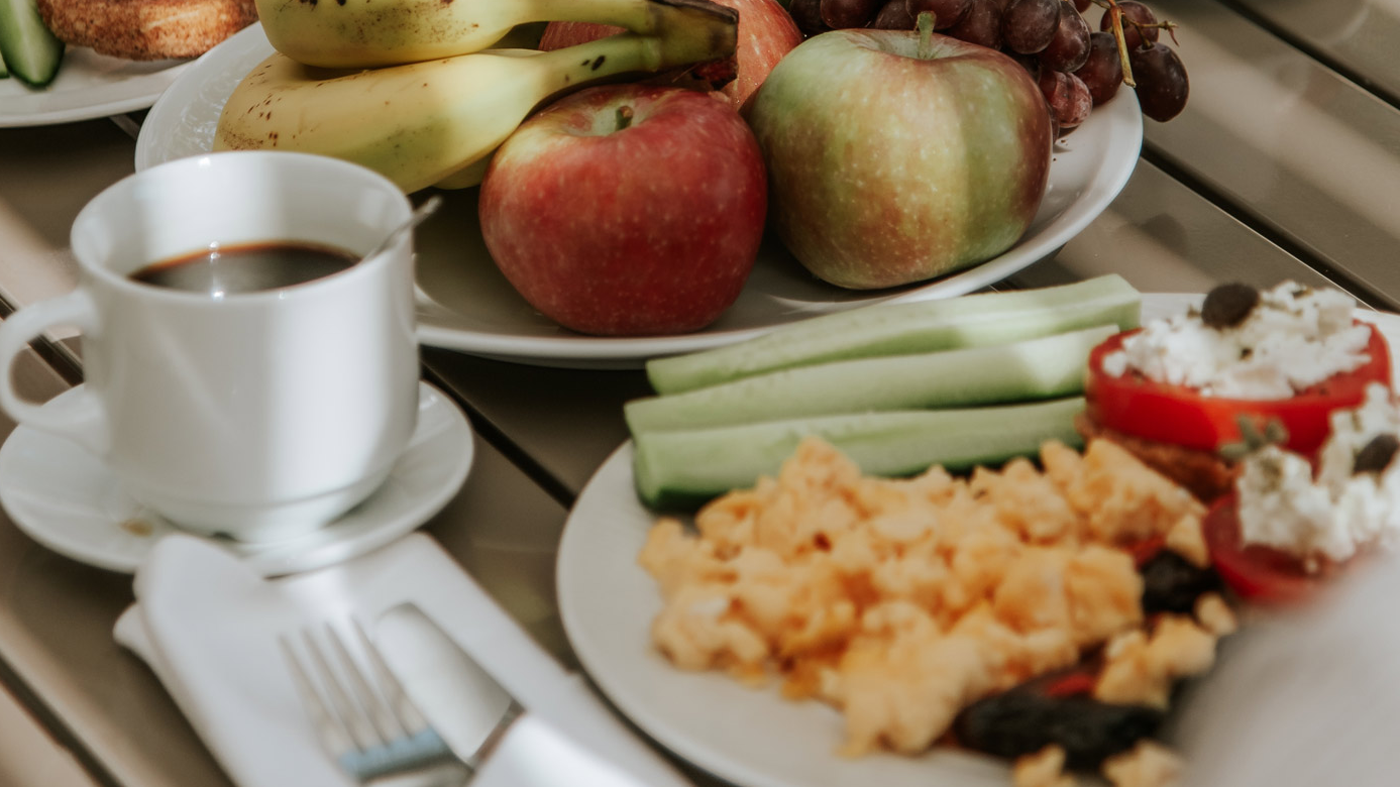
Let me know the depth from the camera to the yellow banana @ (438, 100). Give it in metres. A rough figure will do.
0.69

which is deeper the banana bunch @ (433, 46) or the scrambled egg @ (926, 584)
banana bunch

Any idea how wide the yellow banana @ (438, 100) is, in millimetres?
32

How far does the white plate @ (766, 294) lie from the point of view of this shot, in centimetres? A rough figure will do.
71

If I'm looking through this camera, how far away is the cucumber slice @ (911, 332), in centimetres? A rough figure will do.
64

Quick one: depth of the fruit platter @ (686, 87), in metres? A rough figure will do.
0.71

